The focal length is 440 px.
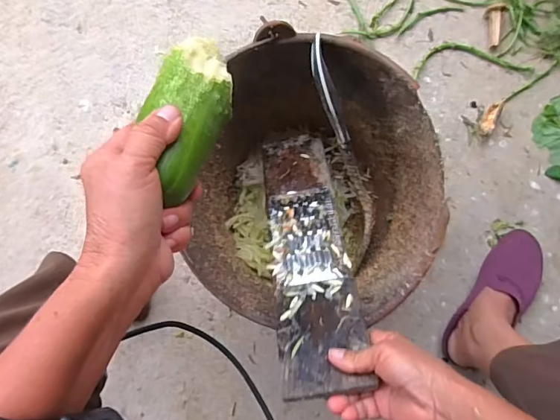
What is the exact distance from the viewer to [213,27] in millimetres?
737

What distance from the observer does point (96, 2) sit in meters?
0.746

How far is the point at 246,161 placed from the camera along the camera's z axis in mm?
693

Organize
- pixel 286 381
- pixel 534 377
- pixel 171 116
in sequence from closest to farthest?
1. pixel 171 116
2. pixel 286 381
3. pixel 534 377

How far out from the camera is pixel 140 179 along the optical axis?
0.847ft

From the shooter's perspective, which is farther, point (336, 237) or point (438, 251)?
point (438, 251)

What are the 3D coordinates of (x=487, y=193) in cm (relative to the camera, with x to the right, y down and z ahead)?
(33.5, -2.7, 70.9)

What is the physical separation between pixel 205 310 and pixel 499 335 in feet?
1.390

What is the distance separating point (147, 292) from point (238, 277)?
29.3 centimetres

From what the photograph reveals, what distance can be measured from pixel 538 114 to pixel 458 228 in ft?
0.744

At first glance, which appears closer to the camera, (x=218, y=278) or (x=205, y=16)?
(x=218, y=278)

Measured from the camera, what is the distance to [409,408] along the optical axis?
1.139 ft

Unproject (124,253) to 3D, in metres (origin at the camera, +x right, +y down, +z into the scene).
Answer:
(-0.089, 0.025, 0.253)

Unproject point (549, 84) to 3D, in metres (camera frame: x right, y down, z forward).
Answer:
(0.437, -0.203, 0.711)

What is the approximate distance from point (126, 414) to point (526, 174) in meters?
0.739

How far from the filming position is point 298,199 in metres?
0.532

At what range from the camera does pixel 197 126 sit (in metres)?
0.303

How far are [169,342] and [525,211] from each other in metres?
0.603

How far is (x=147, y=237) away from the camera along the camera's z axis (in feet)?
0.866

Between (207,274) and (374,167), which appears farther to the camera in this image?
(374,167)

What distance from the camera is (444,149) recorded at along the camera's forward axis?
28.49 inches

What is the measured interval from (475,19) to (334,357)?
625mm

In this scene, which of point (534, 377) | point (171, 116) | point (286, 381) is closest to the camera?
point (171, 116)
